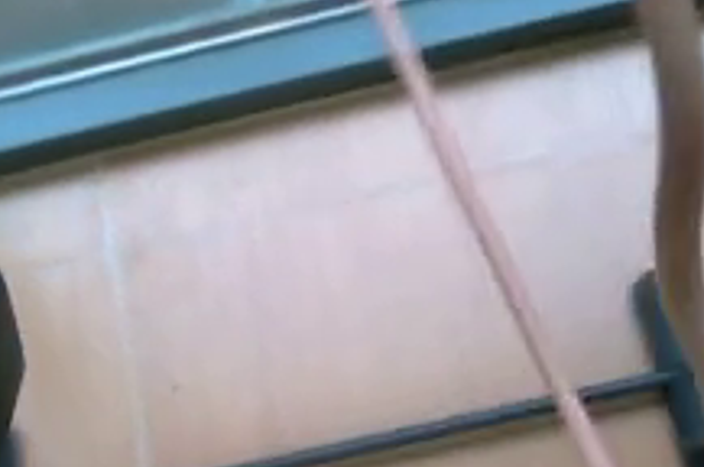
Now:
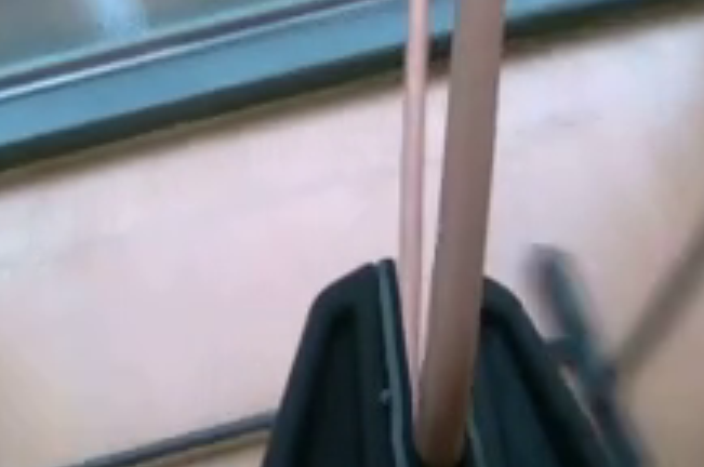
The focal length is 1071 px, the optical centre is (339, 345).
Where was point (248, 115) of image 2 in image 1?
[329, 104]
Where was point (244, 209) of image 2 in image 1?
[320, 213]
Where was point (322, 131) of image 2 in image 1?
[411, 126]
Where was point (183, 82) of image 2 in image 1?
[258, 70]
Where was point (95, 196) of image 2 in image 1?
[160, 193]
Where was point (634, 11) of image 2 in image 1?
out of view
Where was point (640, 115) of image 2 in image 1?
out of view
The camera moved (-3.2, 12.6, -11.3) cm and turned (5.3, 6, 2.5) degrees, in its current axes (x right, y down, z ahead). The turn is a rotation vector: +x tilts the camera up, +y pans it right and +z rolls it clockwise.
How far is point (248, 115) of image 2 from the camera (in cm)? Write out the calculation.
Match in image 1: (329, 104)
Lens distortion: small
Corrected for the turn = (329, 104) rotated by (-5.3, -6, -2.5) degrees = (209, 208)
Shift in y = 208 - 115 = 93 px
Pixels from centre = 208 - 345 = -137 px
Depth = (focal length * move down - pixels from centre * move ahead) / shift = (1071 * 12.6 - (-137) * (-11.3)) / 93 = (13494.6 - 1548.1) / 93 = 11946.5 / 93 = 128.5 cm
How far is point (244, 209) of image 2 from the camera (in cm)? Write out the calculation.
Match in image 1: (320, 213)
Lens distortion: small
Corrected for the turn = (320, 213) rotated by (-5.3, -6, -2.5) degrees = (204, 316)
Shift in y = 316 - 209 = 107 px
Pixels from centre = 316 - 345 = -29 px
Depth = (focal length * move down - pixels from centre * move ahead) / shift = (1071 * 12.6 - (-29) * (-11.3)) / 107 = (13494.6 - 327.7) / 107 = 13166.9 / 107 = 123.1 cm
